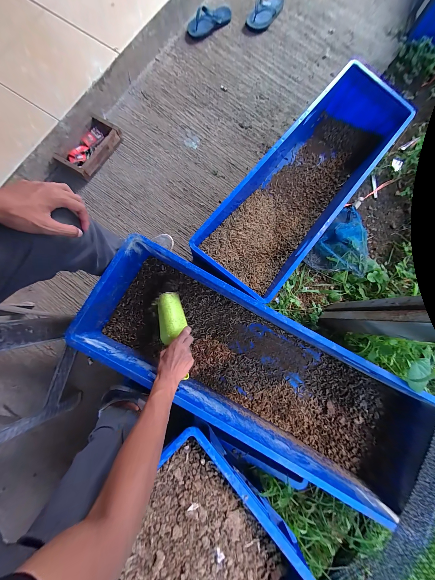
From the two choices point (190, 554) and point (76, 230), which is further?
point (190, 554)

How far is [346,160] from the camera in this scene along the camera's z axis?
909 mm

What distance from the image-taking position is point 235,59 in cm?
100.7

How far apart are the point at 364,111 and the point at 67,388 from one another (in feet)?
5.669

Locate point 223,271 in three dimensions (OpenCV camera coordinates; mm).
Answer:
(20, -61, 631)

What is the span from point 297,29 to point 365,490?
81.29 inches

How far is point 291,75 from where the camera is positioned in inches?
38.96

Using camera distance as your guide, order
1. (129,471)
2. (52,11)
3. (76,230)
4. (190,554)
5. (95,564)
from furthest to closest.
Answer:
(52,11) > (190,554) > (76,230) > (129,471) > (95,564)

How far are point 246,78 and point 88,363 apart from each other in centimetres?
156.8

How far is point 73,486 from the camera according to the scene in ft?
1.050

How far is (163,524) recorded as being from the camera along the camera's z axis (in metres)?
0.443

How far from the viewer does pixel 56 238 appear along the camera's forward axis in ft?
1.085

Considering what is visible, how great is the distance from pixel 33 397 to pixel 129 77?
1.440m

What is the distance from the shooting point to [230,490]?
0.481m

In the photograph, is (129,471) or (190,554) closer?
(129,471)

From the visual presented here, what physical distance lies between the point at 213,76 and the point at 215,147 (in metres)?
0.428

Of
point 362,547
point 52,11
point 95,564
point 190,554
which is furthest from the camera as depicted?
point 52,11

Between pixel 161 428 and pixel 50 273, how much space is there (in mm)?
375

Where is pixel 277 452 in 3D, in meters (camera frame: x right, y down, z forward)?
(0.148, 0.399, 0.470)

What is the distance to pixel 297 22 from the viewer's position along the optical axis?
3.473 ft

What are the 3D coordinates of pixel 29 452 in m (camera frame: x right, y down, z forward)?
(-0.749, 0.649, 0.762)

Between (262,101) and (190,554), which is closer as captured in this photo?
(190,554)

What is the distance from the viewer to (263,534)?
0.487 metres
